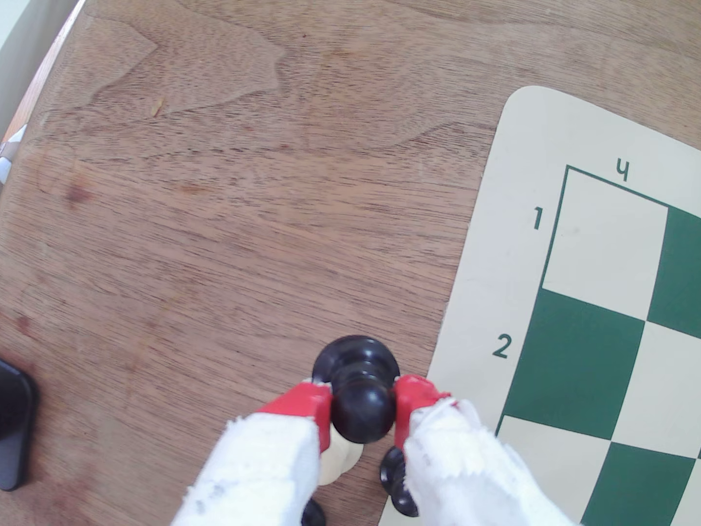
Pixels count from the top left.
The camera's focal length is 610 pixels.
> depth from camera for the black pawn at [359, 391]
I'd say 4.5 inches.
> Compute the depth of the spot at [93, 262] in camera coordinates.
Roughly 6.8 inches.
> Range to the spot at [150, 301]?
6.7 inches, roughly.
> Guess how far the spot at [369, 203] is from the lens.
6.7 inches.
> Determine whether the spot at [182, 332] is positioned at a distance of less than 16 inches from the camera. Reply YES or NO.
YES
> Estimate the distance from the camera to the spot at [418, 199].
Looks like 6.6 inches.
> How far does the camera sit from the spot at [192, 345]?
Its depth is about 6.6 inches.
